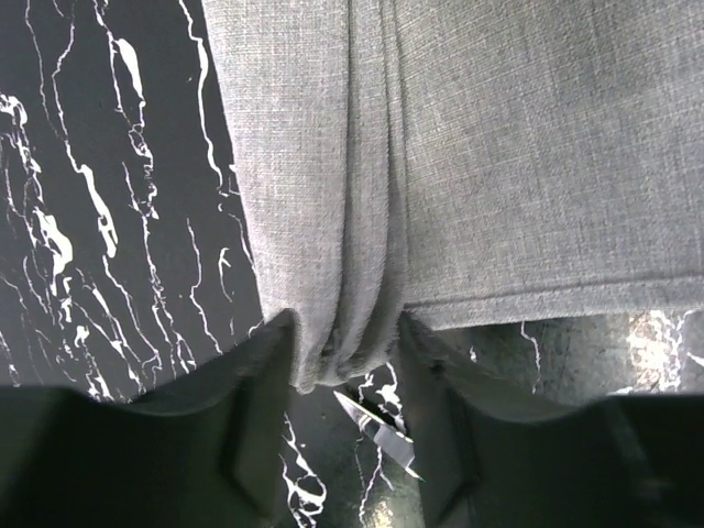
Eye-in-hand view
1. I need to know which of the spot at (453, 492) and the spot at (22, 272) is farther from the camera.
the spot at (22, 272)
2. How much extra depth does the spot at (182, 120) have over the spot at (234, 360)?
about 3.9 in
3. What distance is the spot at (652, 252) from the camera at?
about 5.1 in
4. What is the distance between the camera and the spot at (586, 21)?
about 4.8 in
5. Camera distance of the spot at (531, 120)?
about 5.2 in
